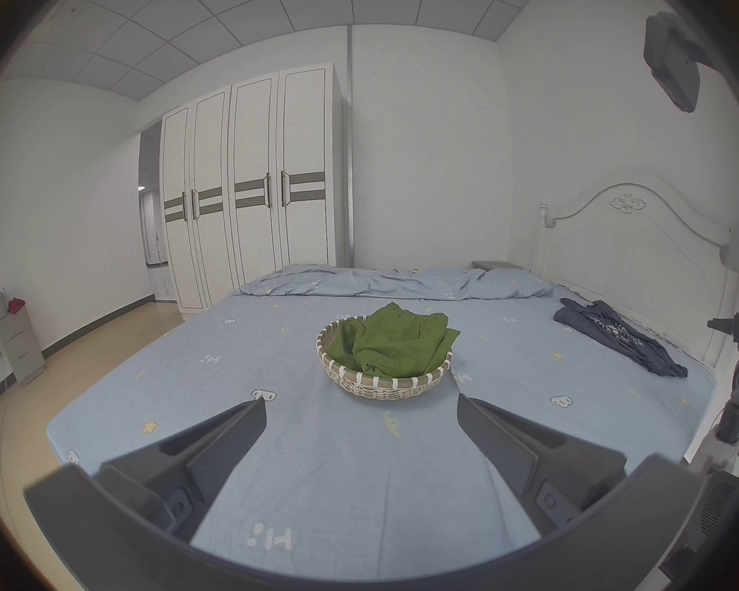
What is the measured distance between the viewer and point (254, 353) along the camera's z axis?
497 millimetres

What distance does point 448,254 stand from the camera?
1.915 m

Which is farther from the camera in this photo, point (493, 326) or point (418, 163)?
point (418, 163)

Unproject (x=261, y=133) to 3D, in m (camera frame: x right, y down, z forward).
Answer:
(-0.747, -1.145, 1.154)

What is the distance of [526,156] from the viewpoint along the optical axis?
4.537 ft

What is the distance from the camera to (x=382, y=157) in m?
1.669

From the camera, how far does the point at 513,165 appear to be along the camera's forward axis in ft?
5.254

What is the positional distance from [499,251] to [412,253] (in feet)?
2.920

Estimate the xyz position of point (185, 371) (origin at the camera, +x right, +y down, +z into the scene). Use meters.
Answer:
(-0.446, 0.187, 0.393)

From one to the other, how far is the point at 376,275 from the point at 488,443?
99.0 cm

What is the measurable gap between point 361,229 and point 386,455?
1.818m

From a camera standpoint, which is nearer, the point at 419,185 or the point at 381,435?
the point at 381,435

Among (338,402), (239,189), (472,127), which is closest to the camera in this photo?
(338,402)

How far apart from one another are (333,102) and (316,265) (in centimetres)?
114.7

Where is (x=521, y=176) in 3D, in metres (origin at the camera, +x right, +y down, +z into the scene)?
(1.373, -1.062, 1.500)

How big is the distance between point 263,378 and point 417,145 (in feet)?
6.739

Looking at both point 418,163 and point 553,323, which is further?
point 418,163

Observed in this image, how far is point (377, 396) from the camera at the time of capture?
32.9cm

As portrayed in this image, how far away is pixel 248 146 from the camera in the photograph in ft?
3.880

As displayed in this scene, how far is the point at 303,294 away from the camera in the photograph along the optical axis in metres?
0.954

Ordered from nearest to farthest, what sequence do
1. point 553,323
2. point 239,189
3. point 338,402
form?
point 338,402 < point 553,323 < point 239,189

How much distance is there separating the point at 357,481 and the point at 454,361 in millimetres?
347

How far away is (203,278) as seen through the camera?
1.506m
